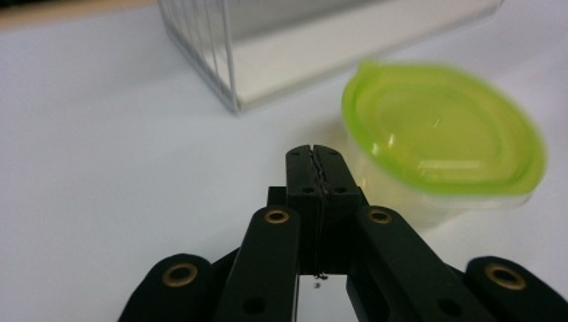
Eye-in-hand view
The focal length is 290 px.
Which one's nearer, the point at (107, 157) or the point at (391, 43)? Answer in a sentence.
Between the point at (107, 157) and the point at (391, 43), the one more in the foreground is the point at (107, 157).
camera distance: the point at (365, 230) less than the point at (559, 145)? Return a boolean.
True
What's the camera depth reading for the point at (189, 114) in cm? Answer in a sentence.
The point at (189, 114) sits 23.7 cm from the camera.
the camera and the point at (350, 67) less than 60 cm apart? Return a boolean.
True
